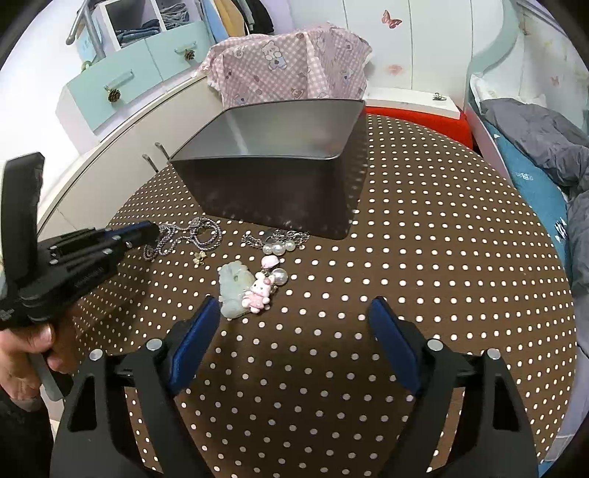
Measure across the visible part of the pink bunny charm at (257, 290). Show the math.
Physical size ≈ 2.6 cm
Edges: (253, 312), (262, 272)
Size in pixels = √((262 − 253)² + (312 − 272)²) = 41 px
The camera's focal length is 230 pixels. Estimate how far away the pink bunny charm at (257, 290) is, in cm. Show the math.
Depth = focal length × physical size ÷ size in pixels = 230 × 2.6 ÷ 41 = 14.6 cm
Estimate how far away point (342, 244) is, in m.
0.157
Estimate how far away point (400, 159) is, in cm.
19.9
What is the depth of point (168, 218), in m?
0.224
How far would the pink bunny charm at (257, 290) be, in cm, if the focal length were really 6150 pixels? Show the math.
Depth = focal length × physical size ÷ size in pixels = 6150 × 2.6 ÷ 41 = 390.0 cm
